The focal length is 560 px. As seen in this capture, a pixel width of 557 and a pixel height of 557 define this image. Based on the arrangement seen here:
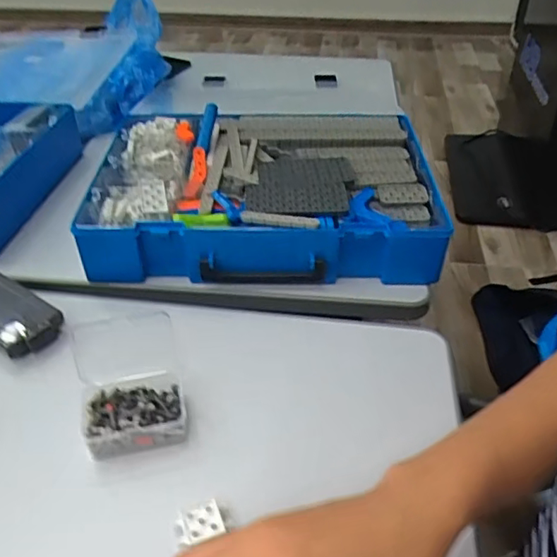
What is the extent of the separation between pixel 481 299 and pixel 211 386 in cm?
58.1

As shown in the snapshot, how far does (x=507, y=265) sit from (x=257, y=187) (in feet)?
3.74

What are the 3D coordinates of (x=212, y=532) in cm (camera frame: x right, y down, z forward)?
(-4.3, 16.4, 36.3)

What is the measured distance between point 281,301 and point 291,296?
0.01 m

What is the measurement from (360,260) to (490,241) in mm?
1212

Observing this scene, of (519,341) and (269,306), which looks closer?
(269,306)

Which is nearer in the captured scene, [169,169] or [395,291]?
[395,291]

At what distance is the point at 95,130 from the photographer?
81.6 cm

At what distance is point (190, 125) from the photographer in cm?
69.0

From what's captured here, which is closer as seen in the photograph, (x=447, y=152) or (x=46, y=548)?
(x=46, y=548)

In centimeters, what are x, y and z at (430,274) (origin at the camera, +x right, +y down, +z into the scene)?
(14.9, -0.4, 55.0)

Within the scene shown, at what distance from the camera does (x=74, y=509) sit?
0.40m

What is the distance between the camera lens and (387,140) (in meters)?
0.66

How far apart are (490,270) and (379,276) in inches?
41.04

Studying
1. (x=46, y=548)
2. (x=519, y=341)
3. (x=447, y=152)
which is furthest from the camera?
(x=447, y=152)

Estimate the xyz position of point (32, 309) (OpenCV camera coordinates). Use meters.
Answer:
(-0.219, 0.028, 0.500)

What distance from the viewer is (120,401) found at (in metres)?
0.42

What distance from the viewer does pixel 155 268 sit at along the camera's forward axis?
1.839 ft

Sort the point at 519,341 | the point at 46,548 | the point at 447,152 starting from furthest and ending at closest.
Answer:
the point at 447,152, the point at 519,341, the point at 46,548

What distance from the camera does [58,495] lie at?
39.7 cm

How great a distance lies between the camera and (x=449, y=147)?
6.591ft

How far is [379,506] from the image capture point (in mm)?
274

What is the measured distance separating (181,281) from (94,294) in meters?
0.09
